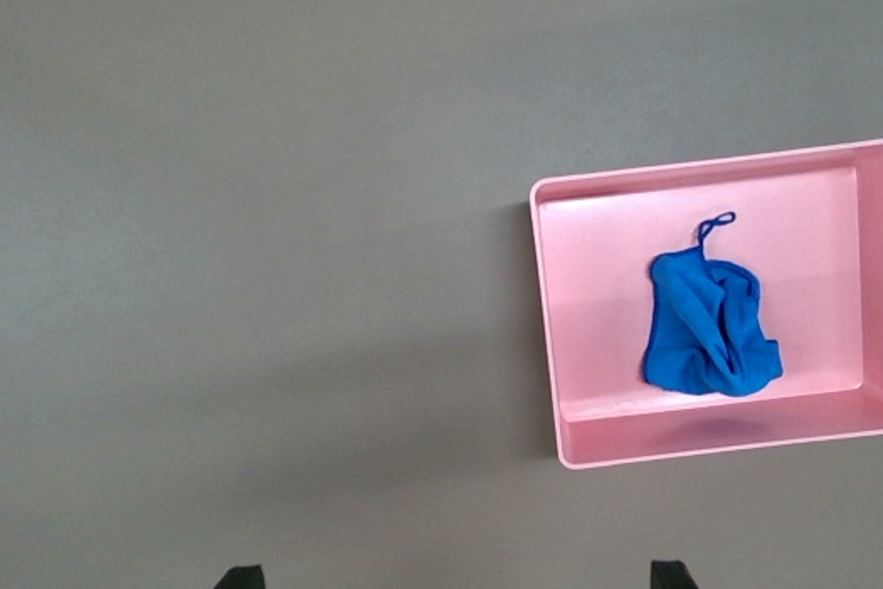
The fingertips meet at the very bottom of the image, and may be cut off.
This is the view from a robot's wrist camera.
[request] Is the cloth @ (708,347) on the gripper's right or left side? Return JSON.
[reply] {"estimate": "right"}
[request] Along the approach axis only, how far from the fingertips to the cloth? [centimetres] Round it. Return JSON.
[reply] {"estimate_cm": 39}
